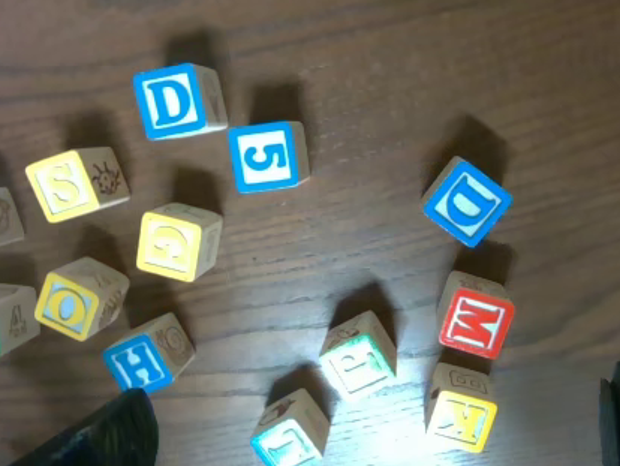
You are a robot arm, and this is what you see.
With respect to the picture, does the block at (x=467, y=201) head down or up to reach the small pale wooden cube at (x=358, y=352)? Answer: down
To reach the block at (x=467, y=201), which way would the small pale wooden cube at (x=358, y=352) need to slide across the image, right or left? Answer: right
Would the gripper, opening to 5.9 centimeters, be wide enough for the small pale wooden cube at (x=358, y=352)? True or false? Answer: true
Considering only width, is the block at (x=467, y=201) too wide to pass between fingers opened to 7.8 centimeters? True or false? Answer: false
